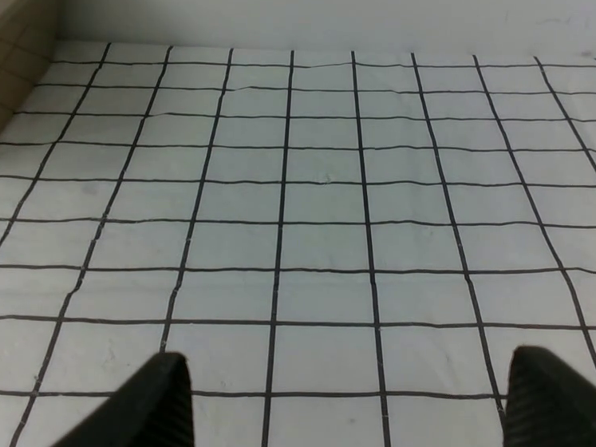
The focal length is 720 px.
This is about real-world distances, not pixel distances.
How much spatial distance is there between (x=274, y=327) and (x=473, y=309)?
0.094m

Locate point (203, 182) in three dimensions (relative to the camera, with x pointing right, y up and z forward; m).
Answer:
(-0.056, 0.024, 0.426)

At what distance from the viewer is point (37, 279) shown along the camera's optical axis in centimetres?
35.8

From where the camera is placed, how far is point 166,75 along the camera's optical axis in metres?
0.539

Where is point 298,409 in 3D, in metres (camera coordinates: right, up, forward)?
(0.000, -0.075, 0.295)

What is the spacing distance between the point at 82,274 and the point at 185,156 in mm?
116

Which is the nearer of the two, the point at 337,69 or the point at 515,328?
the point at 515,328

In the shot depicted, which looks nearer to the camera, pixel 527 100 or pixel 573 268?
pixel 573 268

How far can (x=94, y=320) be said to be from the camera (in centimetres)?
33.5

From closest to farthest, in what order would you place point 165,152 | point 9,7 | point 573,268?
point 573,268, point 9,7, point 165,152

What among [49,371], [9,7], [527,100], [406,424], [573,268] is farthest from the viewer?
[527,100]

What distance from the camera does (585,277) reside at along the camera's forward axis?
0.358 meters

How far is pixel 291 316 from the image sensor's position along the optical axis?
1.104 ft

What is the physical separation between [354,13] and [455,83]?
9.7cm

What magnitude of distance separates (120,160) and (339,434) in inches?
9.34

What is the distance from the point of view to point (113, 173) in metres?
0.434

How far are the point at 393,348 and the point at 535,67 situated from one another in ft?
1.053

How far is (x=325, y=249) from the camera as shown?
1.233 feet

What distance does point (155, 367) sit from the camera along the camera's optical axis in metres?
0.108

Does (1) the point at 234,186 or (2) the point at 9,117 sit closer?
(1) the point at 234,186

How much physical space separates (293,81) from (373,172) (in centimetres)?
13.1

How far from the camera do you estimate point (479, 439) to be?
283 mm

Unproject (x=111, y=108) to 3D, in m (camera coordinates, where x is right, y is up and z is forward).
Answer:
(-0.127, 0.078, 0.497)
